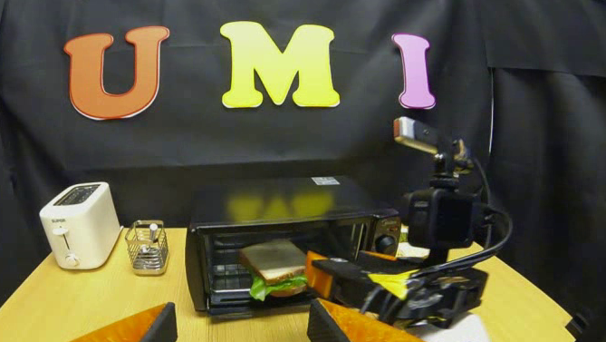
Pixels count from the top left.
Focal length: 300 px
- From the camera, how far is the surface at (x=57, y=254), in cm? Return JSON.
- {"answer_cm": 40.8}
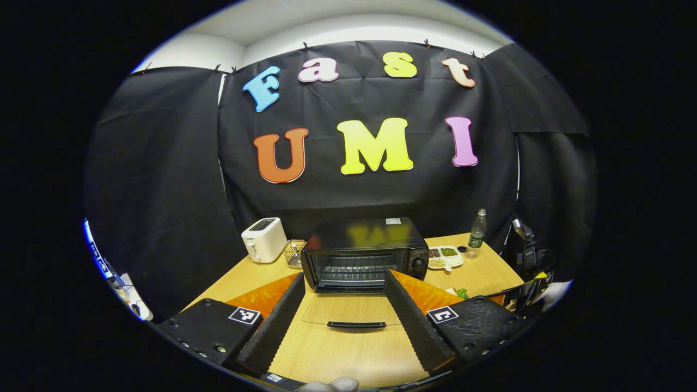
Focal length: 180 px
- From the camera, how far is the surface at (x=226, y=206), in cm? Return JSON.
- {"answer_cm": 83.4}
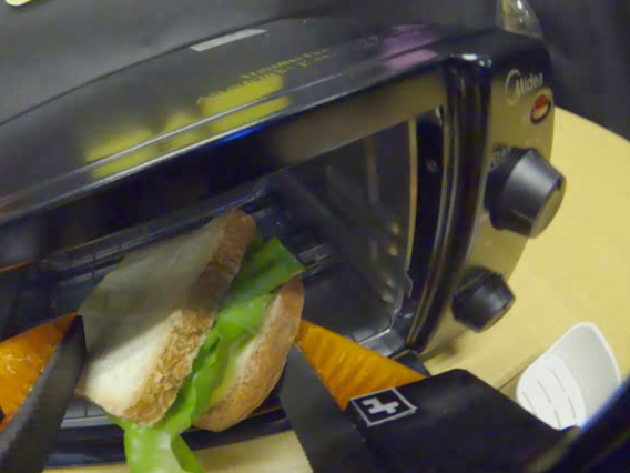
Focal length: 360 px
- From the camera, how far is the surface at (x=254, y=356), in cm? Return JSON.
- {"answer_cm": 12.1}
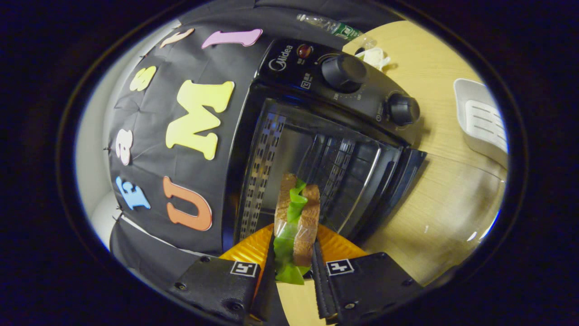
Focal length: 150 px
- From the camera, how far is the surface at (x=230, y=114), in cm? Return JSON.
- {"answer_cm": 46.4}
